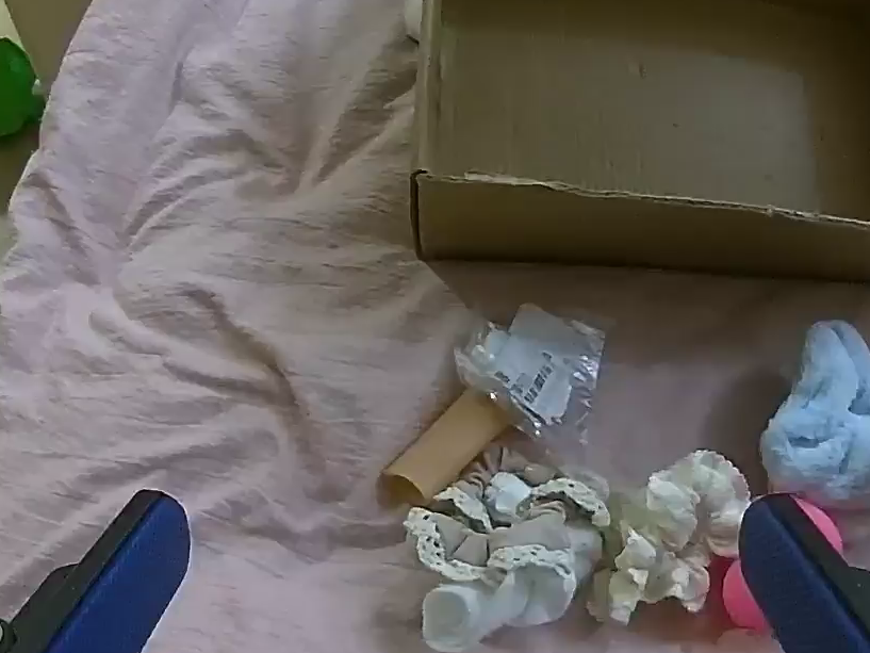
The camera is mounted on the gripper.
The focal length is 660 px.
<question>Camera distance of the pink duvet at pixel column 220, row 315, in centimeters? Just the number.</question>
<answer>25.9</answer>
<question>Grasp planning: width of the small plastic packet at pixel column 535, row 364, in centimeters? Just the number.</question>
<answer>5.2</answer>
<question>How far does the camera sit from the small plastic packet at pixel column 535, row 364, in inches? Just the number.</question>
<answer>9.6</answer>
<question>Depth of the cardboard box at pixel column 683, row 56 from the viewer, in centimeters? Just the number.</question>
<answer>32.9</answer>
